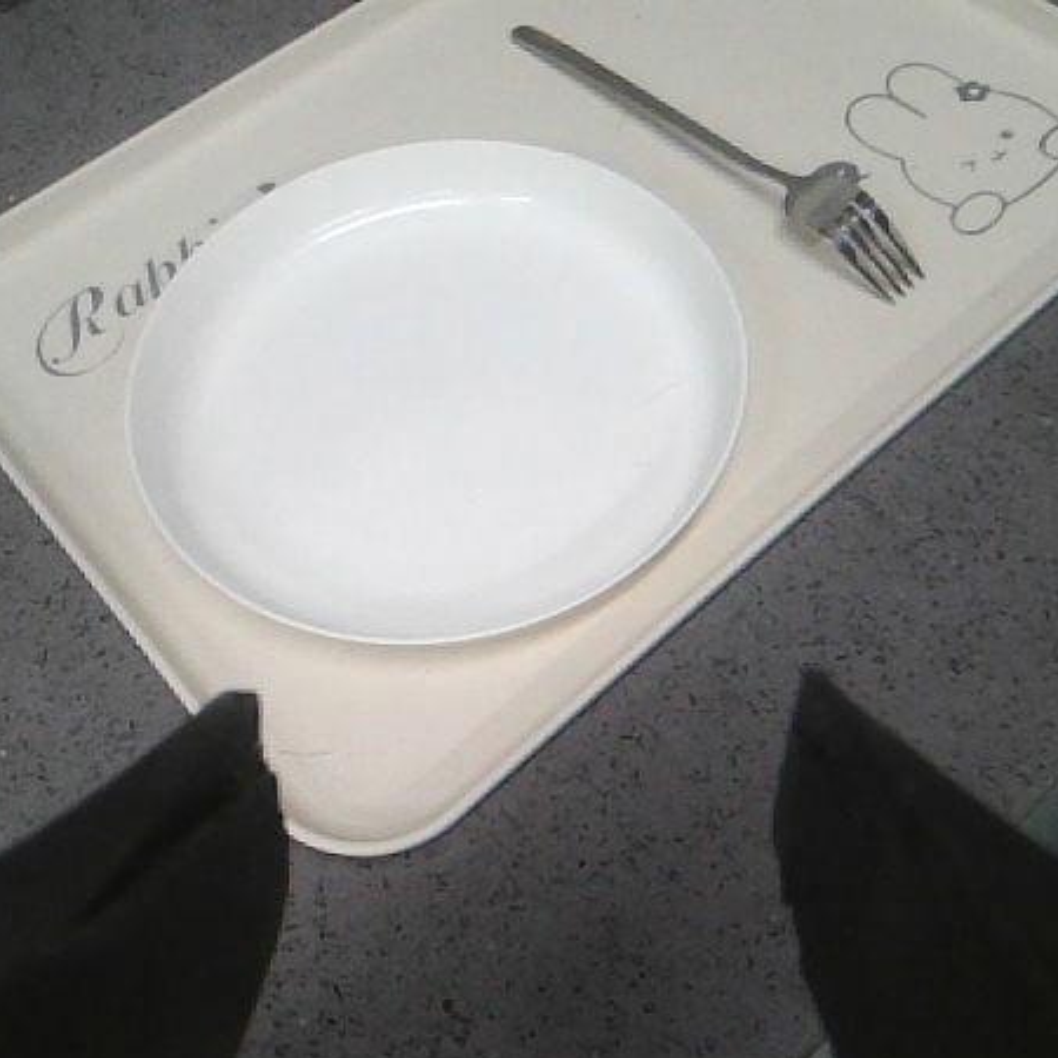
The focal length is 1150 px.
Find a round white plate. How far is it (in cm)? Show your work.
Pixel: (440, 386)
Edges: (130, 392), (744, 392)
Apparent size = 744 - 130 = 614 px
Real size: about 18.3 cm
Distance from the camera = focal length * real size / apparent size = 1150 * 18.3 / 614 = 34.3 cm
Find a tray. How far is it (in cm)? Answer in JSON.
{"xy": [389, 739], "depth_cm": 30.3}
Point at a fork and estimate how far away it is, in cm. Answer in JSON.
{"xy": [828, 205], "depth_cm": 37.8}
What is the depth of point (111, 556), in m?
0.34
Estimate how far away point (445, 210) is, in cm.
39.2
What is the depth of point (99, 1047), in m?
0.08
